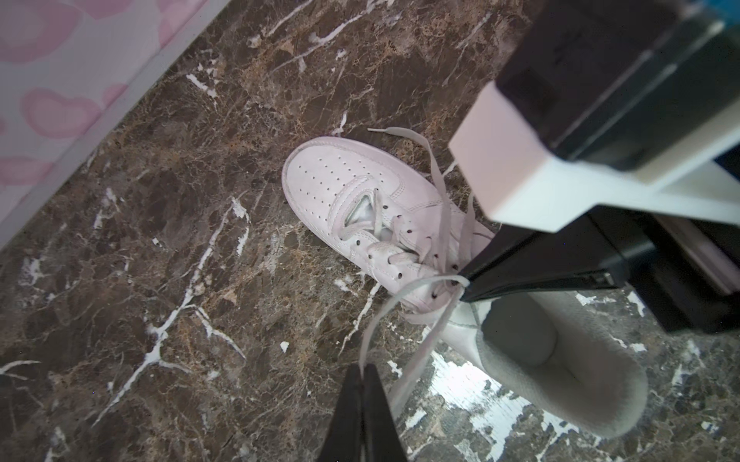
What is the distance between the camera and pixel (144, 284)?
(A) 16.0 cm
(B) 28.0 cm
(B)
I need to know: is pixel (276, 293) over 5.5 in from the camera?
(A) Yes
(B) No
(A)
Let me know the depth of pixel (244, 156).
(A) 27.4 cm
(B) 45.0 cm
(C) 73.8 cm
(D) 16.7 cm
(A)
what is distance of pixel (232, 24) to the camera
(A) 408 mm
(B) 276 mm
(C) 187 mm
(B)
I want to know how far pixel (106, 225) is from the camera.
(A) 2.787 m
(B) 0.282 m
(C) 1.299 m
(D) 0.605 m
(B)
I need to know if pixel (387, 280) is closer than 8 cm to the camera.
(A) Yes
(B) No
(B)
